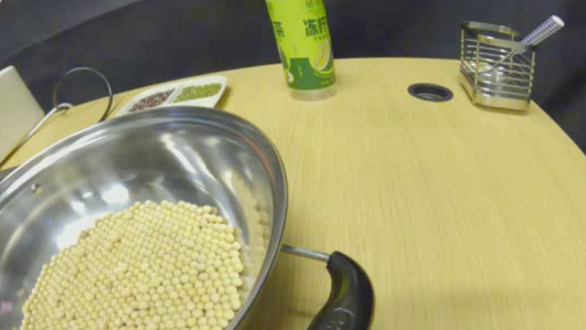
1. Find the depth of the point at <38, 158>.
approximately 26.0 cm
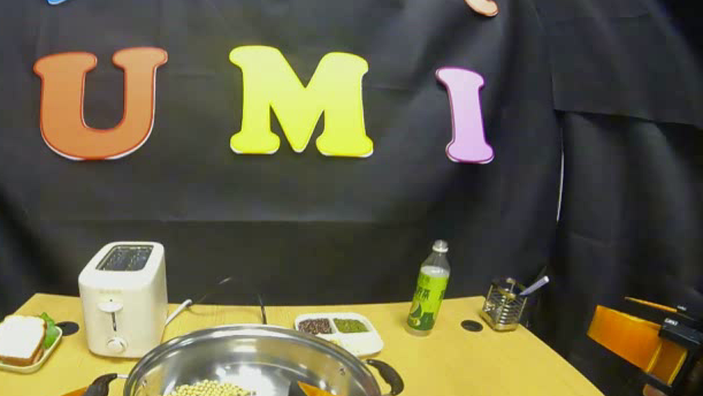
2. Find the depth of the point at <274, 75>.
approximately 80.8 cm
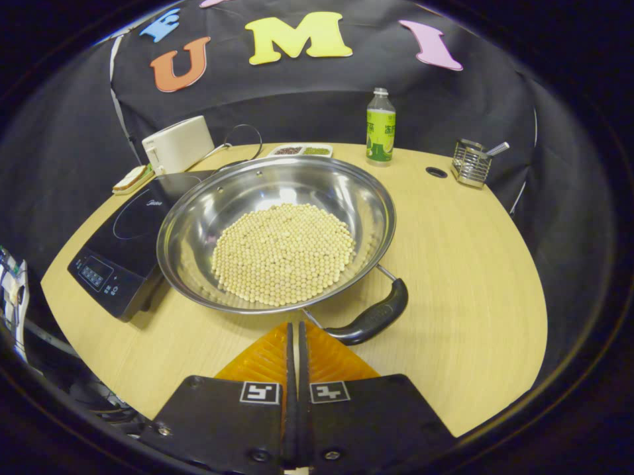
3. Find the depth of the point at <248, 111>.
approximately 62.5 cm
